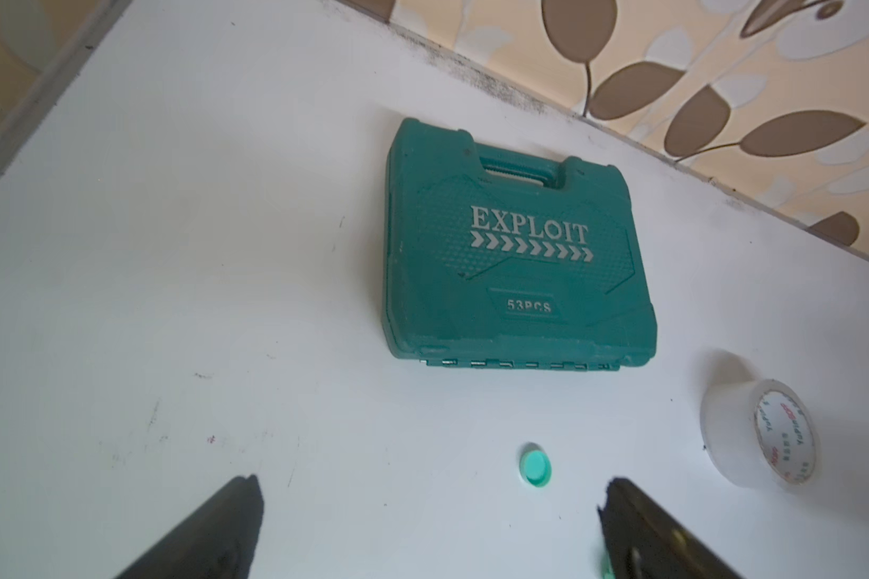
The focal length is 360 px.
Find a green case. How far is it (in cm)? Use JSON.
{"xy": [515, 284], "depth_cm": 28.7}
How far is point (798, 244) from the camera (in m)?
0.53
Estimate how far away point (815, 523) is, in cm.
37.9
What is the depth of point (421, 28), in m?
0.43
